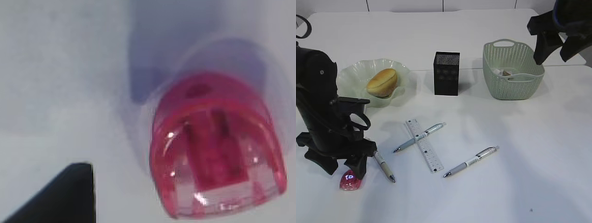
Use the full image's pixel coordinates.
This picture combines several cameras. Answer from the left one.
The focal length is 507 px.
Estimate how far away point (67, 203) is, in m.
0.098
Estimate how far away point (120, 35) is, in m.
0.139
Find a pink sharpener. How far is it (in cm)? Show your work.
Location: (217, 145)
Edges: (188, 75), (234, 213)
Size in the image = √((234 - 188)² + (213 - 75)²) = 145 px
True size ≈ 4.1 cm
Depth = focal length × true size / size in the image = 507 × 4.1 / 145 = 14.3 cm
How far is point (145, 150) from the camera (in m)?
0.155
